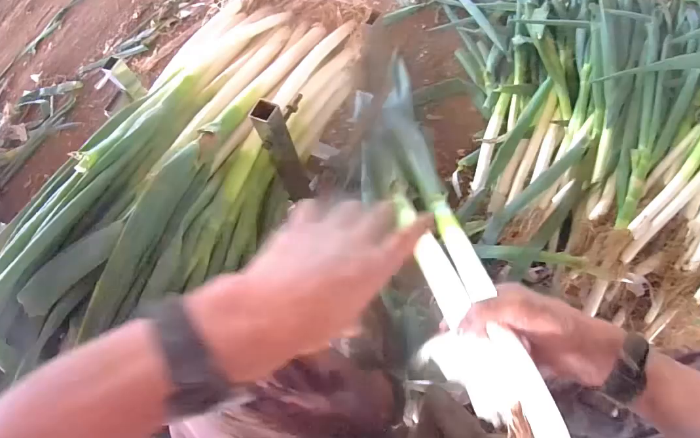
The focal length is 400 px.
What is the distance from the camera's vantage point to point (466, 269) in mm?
384

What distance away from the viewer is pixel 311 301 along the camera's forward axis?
9.37 inches

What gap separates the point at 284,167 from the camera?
1.815 ft

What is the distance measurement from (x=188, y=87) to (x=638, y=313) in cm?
88.5

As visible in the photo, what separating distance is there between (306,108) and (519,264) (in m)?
0.50

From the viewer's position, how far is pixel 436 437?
0.43m

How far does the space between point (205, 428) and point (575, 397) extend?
33.2 centimetres

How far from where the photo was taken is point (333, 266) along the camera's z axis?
25.8 centimetres

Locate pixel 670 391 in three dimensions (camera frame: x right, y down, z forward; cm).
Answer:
(27.4, 13.4, 23.6)

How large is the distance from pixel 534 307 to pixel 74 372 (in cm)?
31.9

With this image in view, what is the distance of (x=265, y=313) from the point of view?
0.21 meters

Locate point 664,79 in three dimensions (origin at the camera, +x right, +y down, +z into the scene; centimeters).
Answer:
(64.1, -32.0, 61.0)

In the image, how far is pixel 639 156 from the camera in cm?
62.6

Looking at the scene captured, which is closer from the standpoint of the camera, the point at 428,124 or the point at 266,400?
the point at 266,400

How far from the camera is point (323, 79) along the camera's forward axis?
0.58 m

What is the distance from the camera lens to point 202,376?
0.18 meters

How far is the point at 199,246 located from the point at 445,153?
634 mm

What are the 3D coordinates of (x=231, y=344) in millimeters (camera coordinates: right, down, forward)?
(-62, 64, 196)

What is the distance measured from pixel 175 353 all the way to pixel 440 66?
955 millimetres
